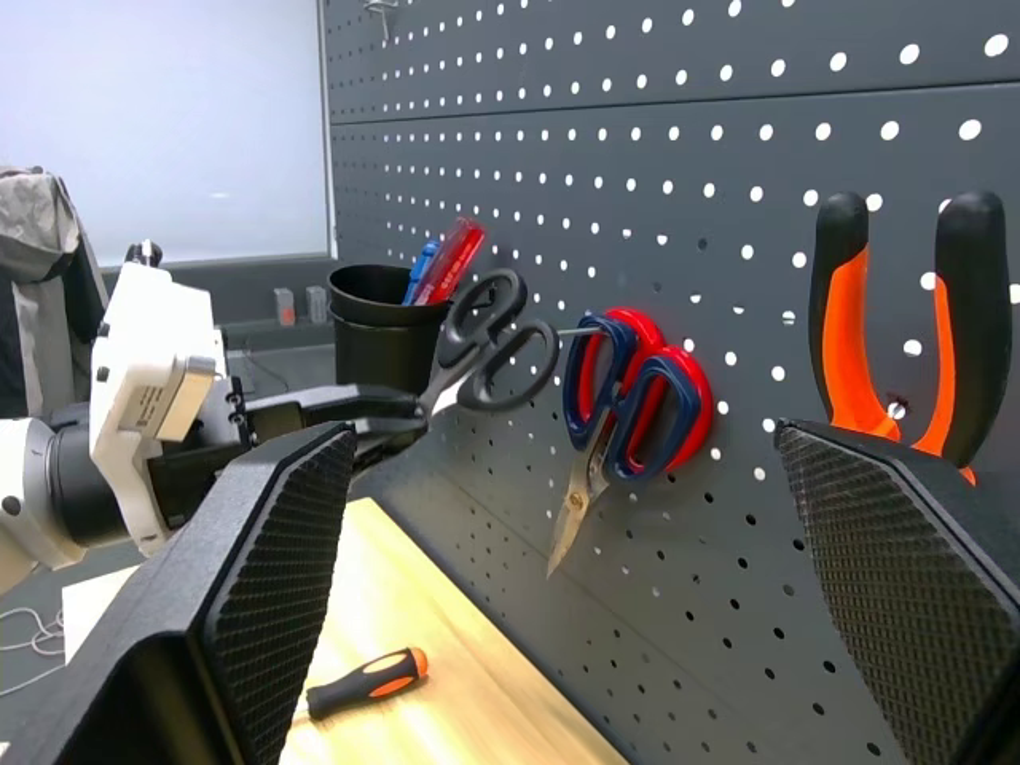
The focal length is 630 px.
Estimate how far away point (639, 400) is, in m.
0.29
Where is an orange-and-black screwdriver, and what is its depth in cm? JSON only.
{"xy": [368, 684], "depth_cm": 43.4}
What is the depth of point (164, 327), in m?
0.18
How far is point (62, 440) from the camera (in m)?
0.22
